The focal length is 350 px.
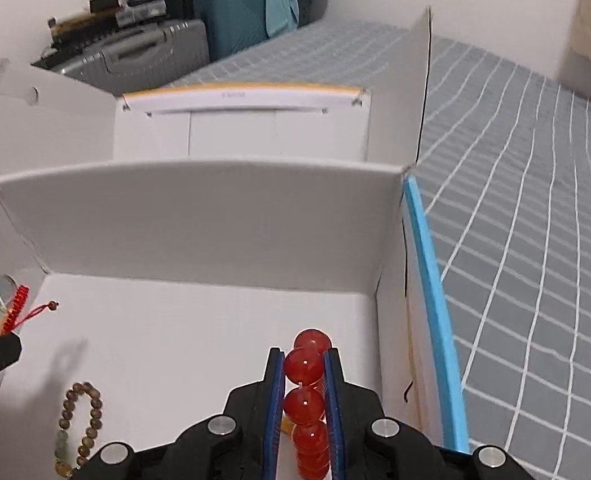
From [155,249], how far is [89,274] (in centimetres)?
9.5

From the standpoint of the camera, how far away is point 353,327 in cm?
25.7

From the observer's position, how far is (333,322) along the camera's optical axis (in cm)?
26.0

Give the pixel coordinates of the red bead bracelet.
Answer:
(307, 404)

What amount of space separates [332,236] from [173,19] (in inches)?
36.69

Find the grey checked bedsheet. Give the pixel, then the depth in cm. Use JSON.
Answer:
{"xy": [580, 246], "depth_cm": 34.1}

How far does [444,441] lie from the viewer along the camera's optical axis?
0.099 meters

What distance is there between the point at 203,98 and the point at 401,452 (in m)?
0.446

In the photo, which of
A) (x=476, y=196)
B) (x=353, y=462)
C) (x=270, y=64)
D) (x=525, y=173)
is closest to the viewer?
(x=353, y=462)

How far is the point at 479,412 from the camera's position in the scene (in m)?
0.200

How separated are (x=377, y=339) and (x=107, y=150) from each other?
413 mm

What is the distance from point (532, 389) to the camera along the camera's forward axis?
0.681ft

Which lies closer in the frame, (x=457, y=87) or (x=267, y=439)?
(x=267, y=439)

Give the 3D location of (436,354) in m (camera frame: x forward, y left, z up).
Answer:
(0.122, -0.055, -0.044)

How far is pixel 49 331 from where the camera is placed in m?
0.248

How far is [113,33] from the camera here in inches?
27.53

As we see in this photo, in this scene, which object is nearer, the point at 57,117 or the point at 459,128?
the point at 57,117

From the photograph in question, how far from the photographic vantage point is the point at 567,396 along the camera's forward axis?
19.7 centimetres

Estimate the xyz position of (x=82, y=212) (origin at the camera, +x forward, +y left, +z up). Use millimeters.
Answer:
(235, 166, 25)
